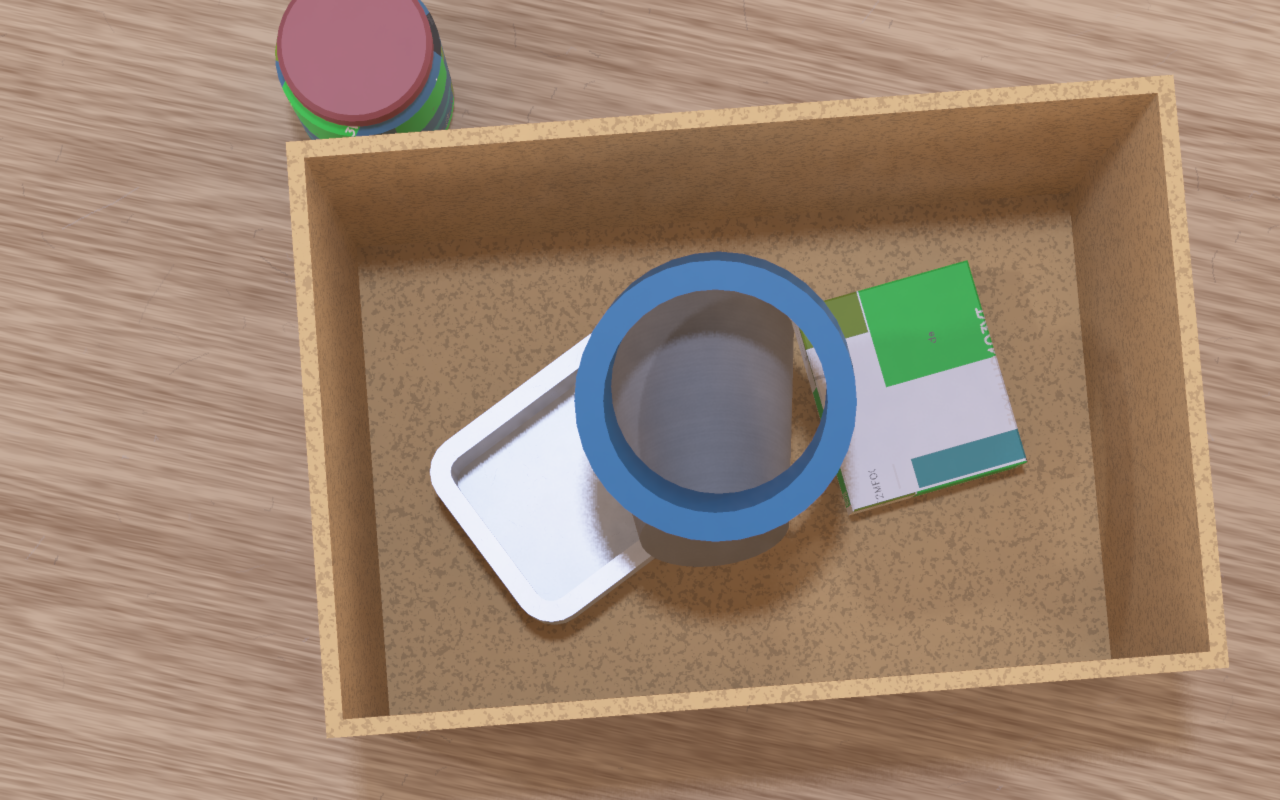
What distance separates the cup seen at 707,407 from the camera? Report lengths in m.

1.15

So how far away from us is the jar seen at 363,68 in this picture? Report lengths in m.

1.19

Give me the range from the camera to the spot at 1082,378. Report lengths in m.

1.29

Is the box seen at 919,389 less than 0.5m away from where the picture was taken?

no

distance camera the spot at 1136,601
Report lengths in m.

1.21

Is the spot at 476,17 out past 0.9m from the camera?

yes

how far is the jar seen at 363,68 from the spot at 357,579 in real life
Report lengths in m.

0.19

